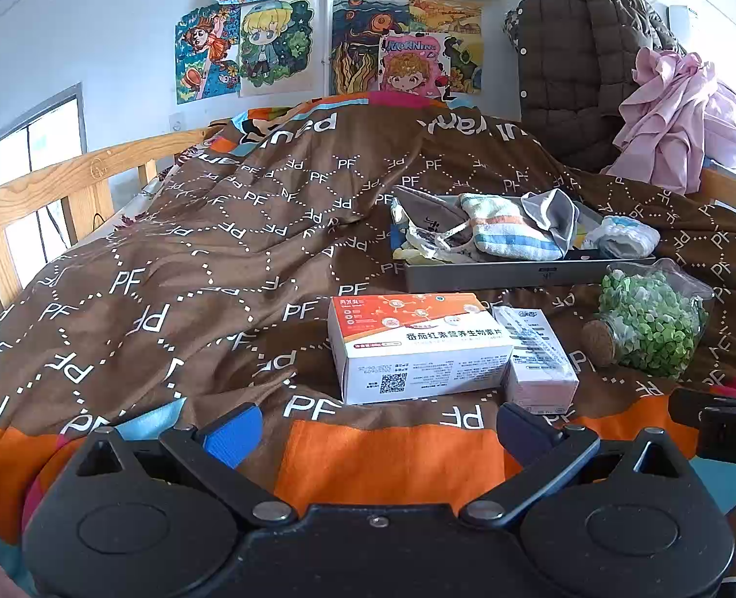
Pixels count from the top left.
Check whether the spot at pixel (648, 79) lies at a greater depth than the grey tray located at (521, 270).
Yes
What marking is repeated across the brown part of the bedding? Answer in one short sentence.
The letters PF are repeated in white, with dotted lines between them.
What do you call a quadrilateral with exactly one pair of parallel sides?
A trapezoid (or trapezium)
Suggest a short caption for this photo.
Gripper facing items on a bed
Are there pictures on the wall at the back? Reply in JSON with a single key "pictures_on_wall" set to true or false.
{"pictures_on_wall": true}
